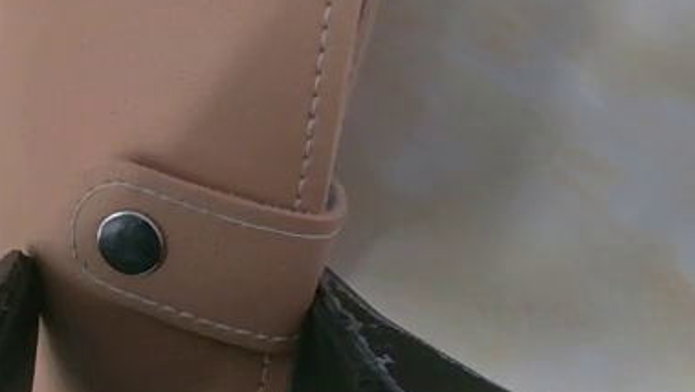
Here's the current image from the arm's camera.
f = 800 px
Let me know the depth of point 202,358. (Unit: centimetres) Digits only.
12.0
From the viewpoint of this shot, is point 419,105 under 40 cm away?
yes
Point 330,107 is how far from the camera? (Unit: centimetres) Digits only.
10.4
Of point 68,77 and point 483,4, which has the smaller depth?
point 68,77
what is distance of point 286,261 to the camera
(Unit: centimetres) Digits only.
11.1
